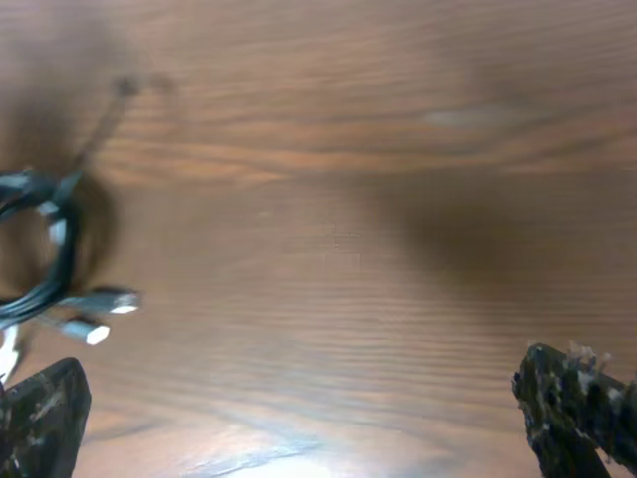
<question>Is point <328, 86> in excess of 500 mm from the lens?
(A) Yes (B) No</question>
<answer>B</answer>
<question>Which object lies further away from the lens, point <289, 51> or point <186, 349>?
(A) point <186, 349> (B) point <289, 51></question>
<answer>B</answer>
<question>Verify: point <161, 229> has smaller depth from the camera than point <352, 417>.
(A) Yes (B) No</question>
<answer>B</answer>
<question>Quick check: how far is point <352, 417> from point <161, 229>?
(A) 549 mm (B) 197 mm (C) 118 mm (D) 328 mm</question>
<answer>B</answer>
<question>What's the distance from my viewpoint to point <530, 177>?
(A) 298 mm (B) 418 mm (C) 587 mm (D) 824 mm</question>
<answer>A</answer>
